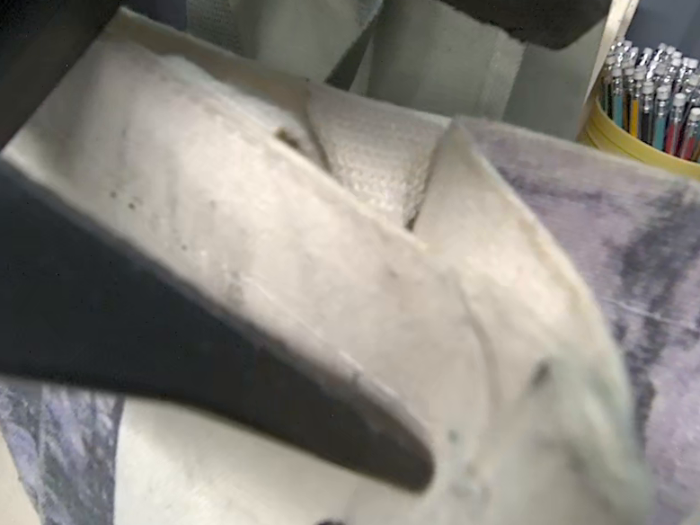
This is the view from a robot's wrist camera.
**Question:** Could you tell me how far apart the surface at 263,145 and the surface at 438,506 really are?
**Answer:** ~2.1 in.

**Question:** For this image, is the surface at 218,207 less than 3.1 in away from the camera?
**Answer:** No.

**Question:** Can you tell me whether the surface at 154,81 or the surface at 656,107 is closer to the camera?
**Answer:** The surface at 154,81.

**Question:** What depth would a depth sensor at the camera report for the surface at 438,506?
**Answer:** ~3.0 in.

